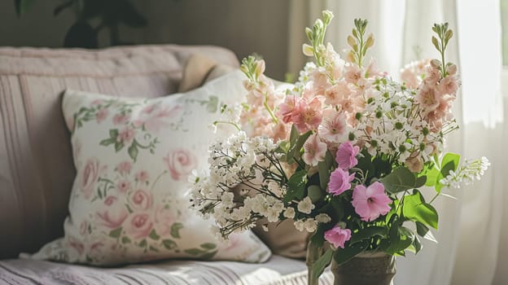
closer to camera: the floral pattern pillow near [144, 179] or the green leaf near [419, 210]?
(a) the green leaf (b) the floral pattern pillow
(a) the green leaf
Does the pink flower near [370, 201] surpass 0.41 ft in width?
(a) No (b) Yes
(a) No
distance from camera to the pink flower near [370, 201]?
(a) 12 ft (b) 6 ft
(b) 6 ft
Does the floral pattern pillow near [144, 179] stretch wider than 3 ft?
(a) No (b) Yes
(a) No
